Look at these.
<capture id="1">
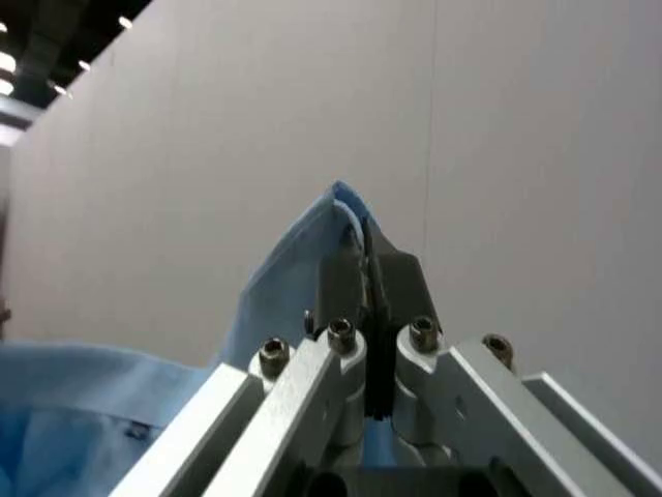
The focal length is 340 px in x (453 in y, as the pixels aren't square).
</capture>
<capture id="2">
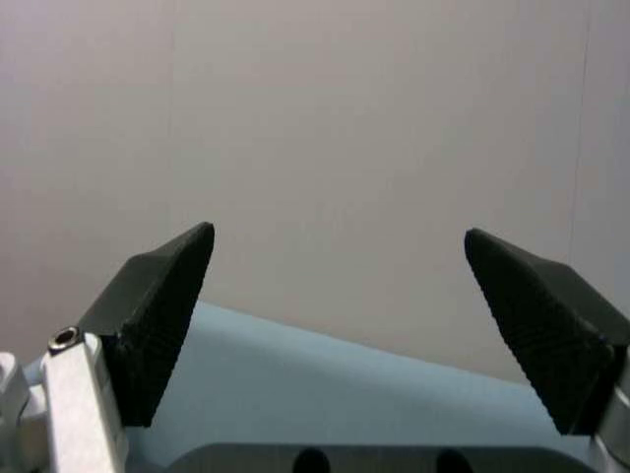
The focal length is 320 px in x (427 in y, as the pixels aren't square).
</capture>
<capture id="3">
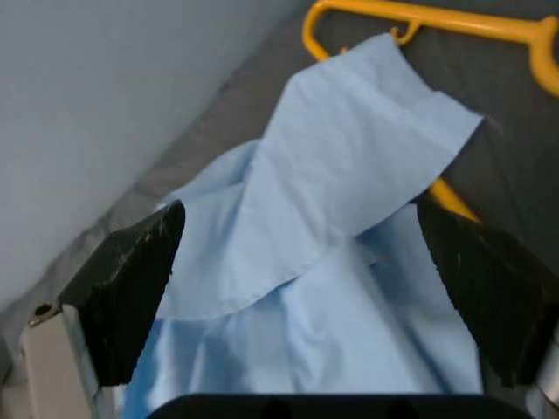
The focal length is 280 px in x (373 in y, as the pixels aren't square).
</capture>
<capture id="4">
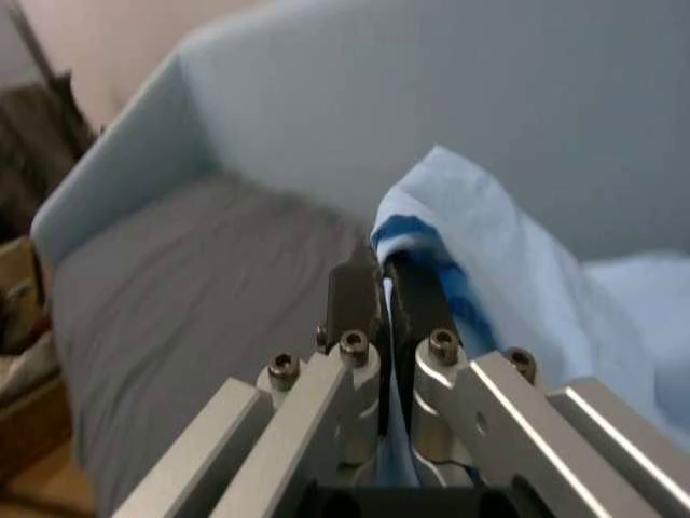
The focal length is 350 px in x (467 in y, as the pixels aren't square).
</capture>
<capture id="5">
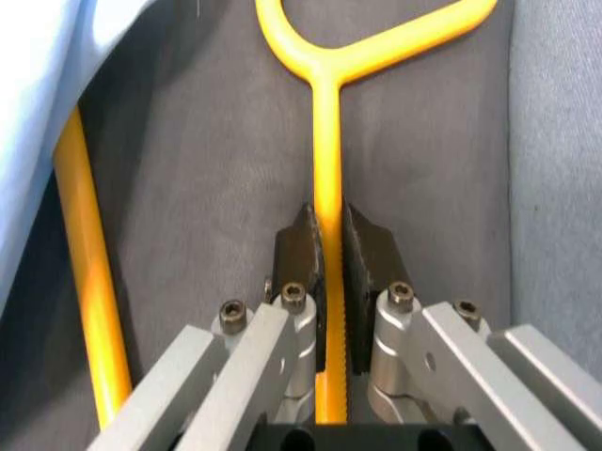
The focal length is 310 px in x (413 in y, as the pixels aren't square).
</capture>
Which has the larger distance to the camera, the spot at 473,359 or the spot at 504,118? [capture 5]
Farther: the spot at 504,118
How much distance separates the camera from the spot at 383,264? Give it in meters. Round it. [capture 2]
Estimated at 0.83 m.
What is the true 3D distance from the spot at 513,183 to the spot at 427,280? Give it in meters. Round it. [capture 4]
roughly 0.47 m
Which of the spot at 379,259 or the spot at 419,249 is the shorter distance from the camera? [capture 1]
The nearer one is the spot at 379,259.
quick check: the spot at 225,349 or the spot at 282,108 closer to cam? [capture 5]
The spot at 225,349 is nearer the lens.
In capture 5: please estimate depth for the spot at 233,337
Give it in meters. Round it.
The camera is 0.08 m from the spot at 233,337.
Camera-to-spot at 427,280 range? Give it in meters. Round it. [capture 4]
Around 0.12 m.
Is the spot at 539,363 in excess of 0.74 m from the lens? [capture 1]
nope
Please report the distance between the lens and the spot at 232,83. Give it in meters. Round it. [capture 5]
It's roughly 0.16 m from the lens.
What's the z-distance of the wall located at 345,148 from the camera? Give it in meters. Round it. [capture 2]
0.85 m, roughly.
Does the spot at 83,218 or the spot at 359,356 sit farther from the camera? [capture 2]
It would be the spot at 83,218.
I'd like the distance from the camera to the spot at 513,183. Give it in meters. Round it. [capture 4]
Close to 0.52 m.
